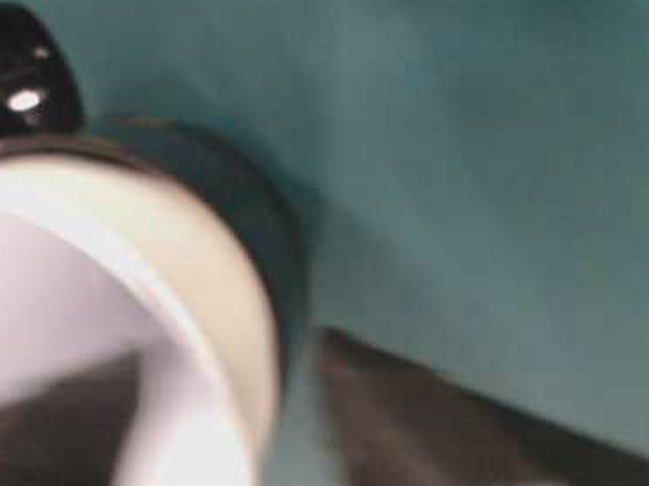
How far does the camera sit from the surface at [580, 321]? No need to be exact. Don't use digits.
twenty-five centimetres
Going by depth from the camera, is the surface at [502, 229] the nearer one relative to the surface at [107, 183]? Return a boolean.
false
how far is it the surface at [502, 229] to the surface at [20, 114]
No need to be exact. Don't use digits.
ten centimetres
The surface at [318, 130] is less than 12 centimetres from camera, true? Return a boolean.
false
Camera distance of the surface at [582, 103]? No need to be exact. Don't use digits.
twenty-four centimetres
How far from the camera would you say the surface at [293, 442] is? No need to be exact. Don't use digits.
twenty-six centimetres
